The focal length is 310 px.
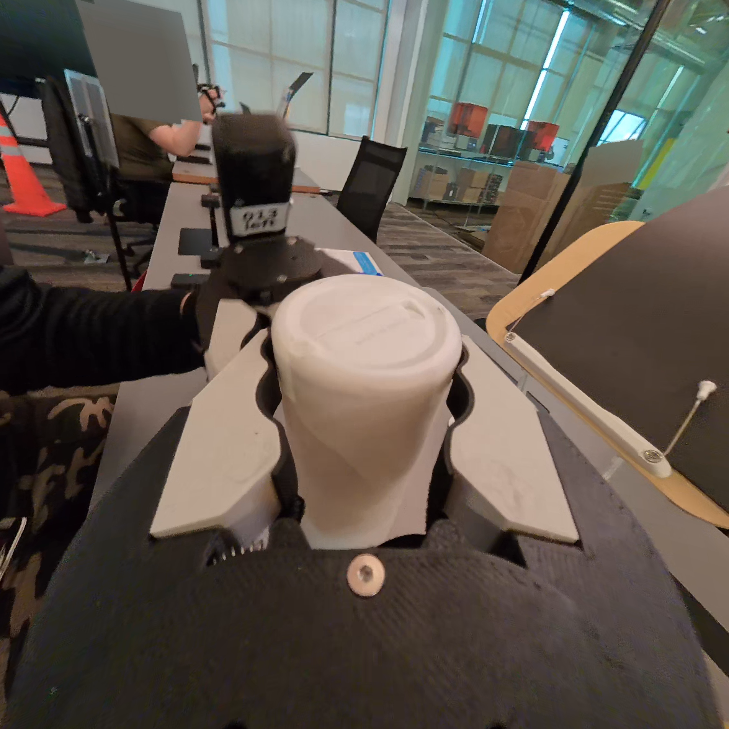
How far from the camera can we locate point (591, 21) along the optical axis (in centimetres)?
426.2

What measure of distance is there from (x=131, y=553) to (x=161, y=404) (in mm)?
477

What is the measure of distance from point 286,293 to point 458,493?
192 millimetres

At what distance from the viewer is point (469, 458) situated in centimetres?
7.4

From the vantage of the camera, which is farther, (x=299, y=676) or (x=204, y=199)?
(x=204, y=199)

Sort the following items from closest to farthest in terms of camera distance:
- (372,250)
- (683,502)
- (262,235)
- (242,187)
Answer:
1. (242,187)
2. (262,235)
3. (683,502)
4. (372,250)

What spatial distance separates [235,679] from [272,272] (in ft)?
0.703

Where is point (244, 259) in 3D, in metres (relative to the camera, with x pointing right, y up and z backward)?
(-0.087, 0.076, -0.222)

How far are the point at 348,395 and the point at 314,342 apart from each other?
0.070 ft

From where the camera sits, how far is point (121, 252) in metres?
1.632

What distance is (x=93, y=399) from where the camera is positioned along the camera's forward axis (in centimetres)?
47.8

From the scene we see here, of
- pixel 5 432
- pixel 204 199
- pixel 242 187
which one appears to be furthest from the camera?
pixel 204 199

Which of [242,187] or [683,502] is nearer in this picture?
[242,187]

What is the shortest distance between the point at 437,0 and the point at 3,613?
19.618ft

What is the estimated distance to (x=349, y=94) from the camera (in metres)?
4.382

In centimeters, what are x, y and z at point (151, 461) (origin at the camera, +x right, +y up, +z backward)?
(-5.0, -2.3, -7.2)

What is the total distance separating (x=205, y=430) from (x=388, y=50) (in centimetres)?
592.9

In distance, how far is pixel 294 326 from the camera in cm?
10.7

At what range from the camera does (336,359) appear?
97mm

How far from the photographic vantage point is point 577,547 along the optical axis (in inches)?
2.27

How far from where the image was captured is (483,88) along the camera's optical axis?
4.534m

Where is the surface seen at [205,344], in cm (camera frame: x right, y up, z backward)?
(-9.6, 1.3, -18.5)

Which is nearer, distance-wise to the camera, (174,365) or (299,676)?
(299,676)
